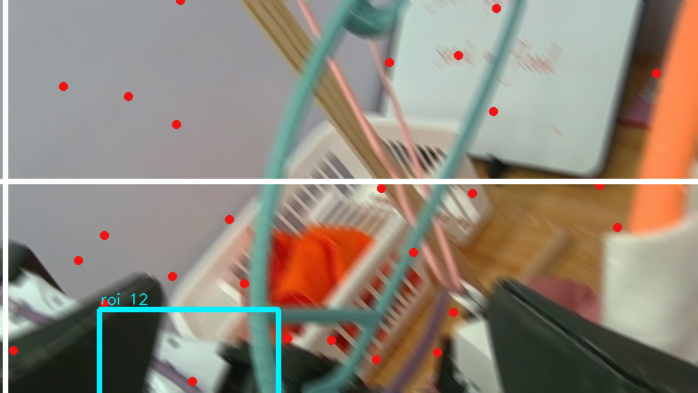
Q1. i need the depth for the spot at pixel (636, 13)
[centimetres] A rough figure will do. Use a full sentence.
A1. Looking through the camera, the spot at pixel (636, 13) is about 69 centimetres away.

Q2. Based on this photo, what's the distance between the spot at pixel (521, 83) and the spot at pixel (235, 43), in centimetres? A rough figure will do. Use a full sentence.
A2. The spot at pixel (521, 83) and the spot at pixel (235, 43) are 42 centimetres apart.

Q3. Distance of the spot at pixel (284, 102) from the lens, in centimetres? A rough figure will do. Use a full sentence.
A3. The spot at pixel (284, 102) sits 93 centimetres from the camera.

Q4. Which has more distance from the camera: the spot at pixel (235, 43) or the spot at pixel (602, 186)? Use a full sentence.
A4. In terms of distance to the camera, between the spot at pixel (602, 186) and the spot at pixel (235, 43) the larger belongs to the spot at pixel (235, 43).

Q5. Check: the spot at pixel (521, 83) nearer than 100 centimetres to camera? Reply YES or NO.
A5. YES

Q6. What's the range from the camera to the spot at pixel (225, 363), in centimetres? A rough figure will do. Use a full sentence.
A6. Relative to the camera, the spot at pixel (225, 363) sits at a depth of 37 centimetres.

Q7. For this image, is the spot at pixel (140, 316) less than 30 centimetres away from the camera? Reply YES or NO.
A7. YES

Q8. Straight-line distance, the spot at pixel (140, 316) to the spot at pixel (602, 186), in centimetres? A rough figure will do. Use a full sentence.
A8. The direct distance between the spot at pixel (140, 316) and the spot at pixel (602, 186) works out to 70 centimetres.

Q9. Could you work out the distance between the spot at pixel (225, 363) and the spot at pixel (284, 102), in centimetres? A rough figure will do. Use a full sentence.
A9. A string stretched from the spot at pixel (225, 363) to the spot at pixel (284, 102) would measure 62 centimetres.

